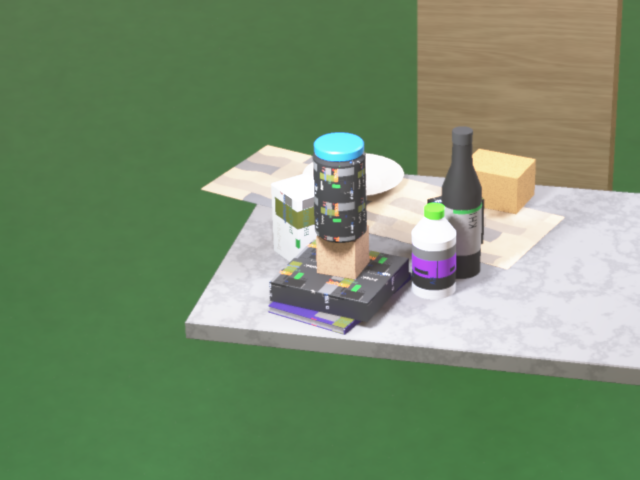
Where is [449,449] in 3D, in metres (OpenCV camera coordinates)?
(0.282, 0.457, 4.010)

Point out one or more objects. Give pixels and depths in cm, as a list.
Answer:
- jar (339, 188): 260.1 cm

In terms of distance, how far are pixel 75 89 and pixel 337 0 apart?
1.14m

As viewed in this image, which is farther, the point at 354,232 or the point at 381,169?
the point at 381,169

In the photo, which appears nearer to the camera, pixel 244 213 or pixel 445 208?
pixel 445 208

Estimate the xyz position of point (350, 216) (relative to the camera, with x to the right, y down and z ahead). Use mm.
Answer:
(44, -34, 2625)

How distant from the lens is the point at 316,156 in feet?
8.56

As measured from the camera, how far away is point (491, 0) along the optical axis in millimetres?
4295

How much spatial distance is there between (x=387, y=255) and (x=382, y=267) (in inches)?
1.51

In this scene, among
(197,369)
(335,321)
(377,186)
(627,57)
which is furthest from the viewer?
(627,57)

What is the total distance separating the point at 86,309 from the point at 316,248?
79.21 inches

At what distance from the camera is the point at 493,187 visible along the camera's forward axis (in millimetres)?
2948

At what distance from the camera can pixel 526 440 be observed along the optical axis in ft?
13.23

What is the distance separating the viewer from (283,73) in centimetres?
595.0

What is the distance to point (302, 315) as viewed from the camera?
8.713 feet

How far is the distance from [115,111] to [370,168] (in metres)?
2.72

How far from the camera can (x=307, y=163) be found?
3.14 metres

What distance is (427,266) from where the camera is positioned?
8.819 ft
